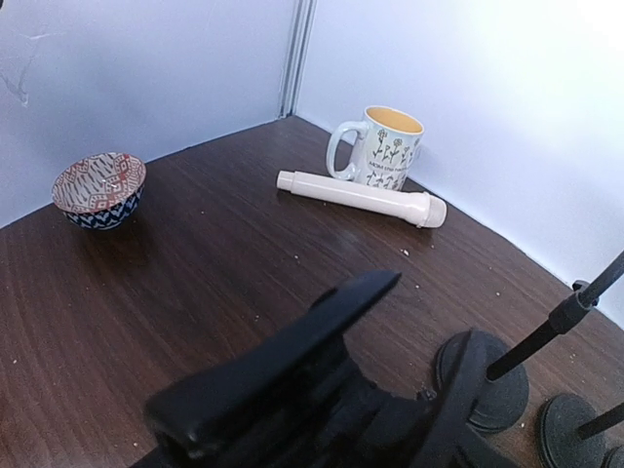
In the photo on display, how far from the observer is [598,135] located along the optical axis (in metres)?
0.344

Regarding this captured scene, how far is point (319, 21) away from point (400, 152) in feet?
1.167

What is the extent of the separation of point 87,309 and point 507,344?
1.439 ft

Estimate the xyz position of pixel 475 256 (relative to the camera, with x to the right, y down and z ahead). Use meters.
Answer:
(0.225, 0.036, 0.434)

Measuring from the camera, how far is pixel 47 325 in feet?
0.765

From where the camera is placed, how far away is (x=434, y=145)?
21.00 inches

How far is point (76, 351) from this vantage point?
8.91 inches

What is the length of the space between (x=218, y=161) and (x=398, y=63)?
0.342 meters

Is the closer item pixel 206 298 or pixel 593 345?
pixel 206 298

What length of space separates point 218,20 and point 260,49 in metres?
0.117

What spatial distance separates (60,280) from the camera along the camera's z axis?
272mm

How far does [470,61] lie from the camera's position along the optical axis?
1.407 feet

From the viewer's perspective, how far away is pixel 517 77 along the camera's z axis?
0.393 meters

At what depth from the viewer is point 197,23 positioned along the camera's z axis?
1.401 feet

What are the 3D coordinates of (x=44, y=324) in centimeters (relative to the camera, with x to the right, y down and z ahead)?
(-26.1, 8.8, 23.3)

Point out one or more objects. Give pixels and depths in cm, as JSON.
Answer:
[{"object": "patterned bowl", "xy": [99, 187], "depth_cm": 35.8}]

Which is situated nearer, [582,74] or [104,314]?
[104,314]

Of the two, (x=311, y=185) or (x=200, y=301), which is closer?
(x=200, y=301)
